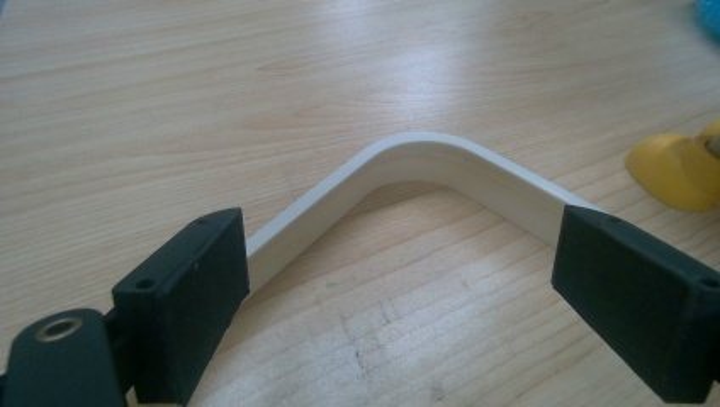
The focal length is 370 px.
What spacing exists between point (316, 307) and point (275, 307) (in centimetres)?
1.6

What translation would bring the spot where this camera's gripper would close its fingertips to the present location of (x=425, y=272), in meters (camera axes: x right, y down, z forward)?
(0.018, 0.022, 0.047)

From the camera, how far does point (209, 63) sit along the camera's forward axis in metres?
0.249

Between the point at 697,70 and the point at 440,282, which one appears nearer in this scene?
the point at 440,282

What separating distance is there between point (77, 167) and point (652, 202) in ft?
0.980

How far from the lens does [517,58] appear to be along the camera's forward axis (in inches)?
10.64

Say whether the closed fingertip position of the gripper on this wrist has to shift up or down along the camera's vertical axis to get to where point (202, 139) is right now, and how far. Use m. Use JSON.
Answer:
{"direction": "up", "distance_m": 0.043}

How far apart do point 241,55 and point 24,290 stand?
0.185 m

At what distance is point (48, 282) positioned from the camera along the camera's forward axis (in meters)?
0.151

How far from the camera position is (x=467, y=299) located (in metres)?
0.153

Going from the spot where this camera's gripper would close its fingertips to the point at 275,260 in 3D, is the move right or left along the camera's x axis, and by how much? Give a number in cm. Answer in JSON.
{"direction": "left", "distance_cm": 4.4}

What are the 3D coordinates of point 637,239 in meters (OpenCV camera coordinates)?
(0.057, 0.008, 0.076)

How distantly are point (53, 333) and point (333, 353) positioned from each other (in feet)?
0.309

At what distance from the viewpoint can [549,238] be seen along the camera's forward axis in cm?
16.8

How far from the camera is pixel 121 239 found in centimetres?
16.4

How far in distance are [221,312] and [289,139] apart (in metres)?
0.140

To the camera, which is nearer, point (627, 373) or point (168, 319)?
point (168, 319)

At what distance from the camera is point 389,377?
13.3 centimetres

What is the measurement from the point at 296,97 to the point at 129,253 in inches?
5.04

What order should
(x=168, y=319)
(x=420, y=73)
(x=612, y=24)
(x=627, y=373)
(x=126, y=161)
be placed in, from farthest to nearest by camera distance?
(x=612, y=24)
(x=420, y=73)
(x=126, y=161)
(x=627, y=373)
(x=168, y=319)

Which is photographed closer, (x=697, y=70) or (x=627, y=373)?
(x=627, y=373)

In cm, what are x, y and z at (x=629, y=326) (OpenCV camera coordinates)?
(5.4, 2.5, 7.4)

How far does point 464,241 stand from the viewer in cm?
17.1

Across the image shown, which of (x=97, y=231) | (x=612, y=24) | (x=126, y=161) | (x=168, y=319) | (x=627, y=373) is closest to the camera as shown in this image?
(x=168, y=319)

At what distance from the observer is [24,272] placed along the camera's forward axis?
15.3 centimetres

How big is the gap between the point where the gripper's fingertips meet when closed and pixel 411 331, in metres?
0.054

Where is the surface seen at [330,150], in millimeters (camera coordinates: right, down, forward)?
(-17, -29, 204)
